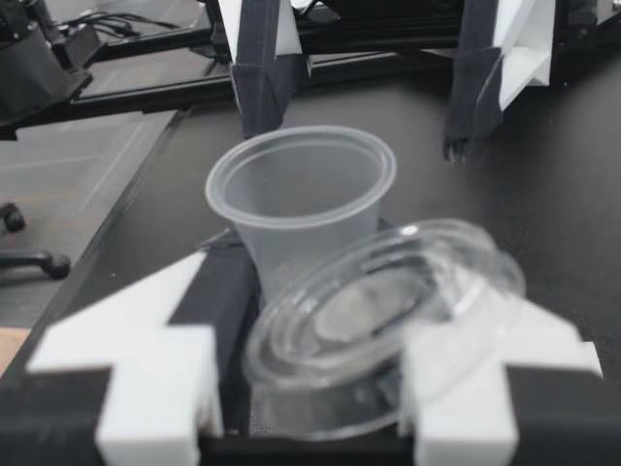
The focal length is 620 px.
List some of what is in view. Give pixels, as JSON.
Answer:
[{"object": "lid", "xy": [383, 311]}, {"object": "cup", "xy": [300, 208]}]

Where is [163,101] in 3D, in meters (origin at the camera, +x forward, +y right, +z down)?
(0.636, -0.148, -0.145)

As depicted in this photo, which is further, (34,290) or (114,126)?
(114,126)

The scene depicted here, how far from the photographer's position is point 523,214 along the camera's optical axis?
1.258 feet

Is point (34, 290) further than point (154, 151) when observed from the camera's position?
Yes

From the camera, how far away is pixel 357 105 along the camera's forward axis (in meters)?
0.556

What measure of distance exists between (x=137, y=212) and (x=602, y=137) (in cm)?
34.8

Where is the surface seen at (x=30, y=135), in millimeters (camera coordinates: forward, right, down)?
(2461, -1105, -425)

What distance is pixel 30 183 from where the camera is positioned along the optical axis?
82.55 inches

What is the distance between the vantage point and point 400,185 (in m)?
0.438

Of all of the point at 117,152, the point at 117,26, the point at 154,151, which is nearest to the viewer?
the point at 154,151

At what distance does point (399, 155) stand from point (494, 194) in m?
0.090

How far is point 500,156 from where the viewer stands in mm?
442

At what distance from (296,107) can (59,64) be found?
12.14 inches

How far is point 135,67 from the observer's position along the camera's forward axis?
8.057 ft

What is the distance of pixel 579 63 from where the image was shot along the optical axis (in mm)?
528

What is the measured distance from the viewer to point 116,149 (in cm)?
218.7

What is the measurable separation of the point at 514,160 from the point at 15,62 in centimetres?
50.4
